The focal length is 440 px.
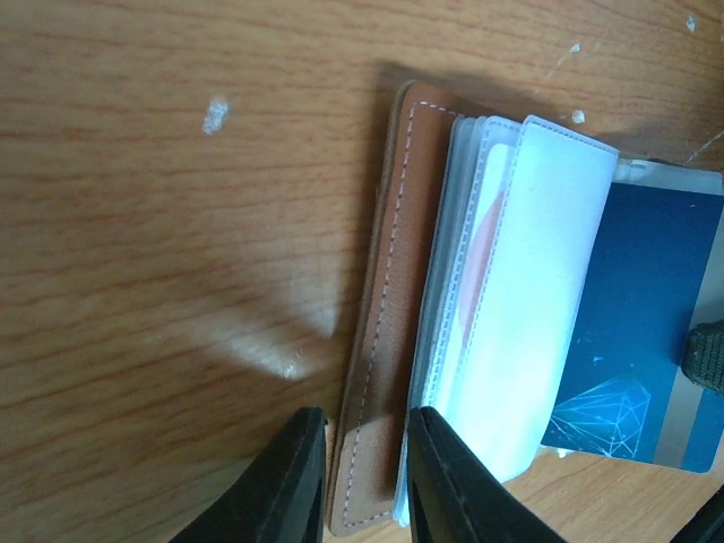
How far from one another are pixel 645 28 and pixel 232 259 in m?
0.144

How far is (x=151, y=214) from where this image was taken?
69 mm

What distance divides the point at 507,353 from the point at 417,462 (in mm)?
39

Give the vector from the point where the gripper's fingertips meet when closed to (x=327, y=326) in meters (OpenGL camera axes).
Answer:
(-0.008, 0.024, 0.002)

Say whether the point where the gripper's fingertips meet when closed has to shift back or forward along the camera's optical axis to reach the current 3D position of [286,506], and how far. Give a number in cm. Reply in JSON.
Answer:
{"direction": "back", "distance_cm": 3.2}

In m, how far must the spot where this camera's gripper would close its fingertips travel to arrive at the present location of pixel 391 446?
0.014

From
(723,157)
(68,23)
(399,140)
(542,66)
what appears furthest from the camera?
(723,157)

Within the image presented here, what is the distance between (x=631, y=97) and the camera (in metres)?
0.139

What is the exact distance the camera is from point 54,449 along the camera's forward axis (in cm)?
6.9

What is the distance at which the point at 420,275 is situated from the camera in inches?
3.83

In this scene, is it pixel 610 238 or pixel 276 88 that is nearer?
pixel 276 88

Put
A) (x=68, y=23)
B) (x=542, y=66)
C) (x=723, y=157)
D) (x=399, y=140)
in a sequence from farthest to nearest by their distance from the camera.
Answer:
1. (x=723, y=157)
2. (x=542, y=66)
3. (x=399, y=140)
4. (x=68, y=23)

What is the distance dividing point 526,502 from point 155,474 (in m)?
0.137

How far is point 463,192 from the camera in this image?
3.49 inches

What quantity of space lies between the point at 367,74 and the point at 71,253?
60mm

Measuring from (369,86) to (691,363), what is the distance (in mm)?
123

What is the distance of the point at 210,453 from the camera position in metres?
0.085

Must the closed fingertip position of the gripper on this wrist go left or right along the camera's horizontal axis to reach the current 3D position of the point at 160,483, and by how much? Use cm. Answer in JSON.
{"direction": "left", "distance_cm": 3.8}

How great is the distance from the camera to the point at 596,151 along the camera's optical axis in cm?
11.0

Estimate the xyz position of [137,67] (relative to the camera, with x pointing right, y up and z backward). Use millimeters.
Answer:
(-32, 30, -64)

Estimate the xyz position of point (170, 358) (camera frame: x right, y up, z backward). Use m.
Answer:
(-0.033, -0.015, -0.076)

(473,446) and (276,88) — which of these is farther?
(473,446)

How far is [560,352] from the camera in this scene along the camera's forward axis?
0.124 meters

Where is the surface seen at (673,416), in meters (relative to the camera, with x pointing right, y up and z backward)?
(0.097, -0.044, -0.135)

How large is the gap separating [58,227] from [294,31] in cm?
4.9

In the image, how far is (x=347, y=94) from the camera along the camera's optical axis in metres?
0.084

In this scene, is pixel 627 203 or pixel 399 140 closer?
pixel 399 140
